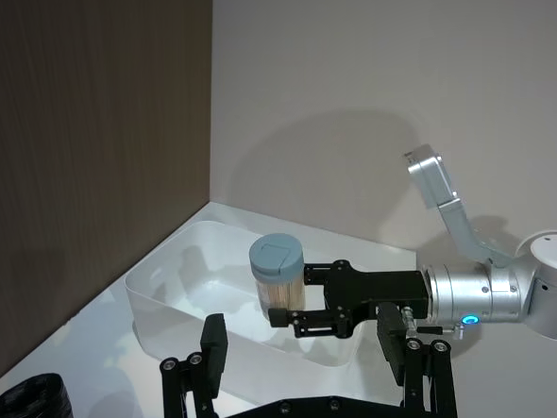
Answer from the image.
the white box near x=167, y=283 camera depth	56.7 centimetres
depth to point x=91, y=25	46.5 centimetres
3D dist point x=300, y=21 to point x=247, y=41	11.3 centimetres
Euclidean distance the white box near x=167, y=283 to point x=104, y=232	13.1 centimetres
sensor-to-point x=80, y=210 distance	52.9 centimetres
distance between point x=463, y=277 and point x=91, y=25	51.9 centimetres
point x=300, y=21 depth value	66.7 centimetres
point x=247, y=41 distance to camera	71.5 centimetres
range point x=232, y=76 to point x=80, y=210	40.4 centimetres
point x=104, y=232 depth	58.7 centimetres
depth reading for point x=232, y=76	76.0 centimetres
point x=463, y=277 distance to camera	34.0 centimetres
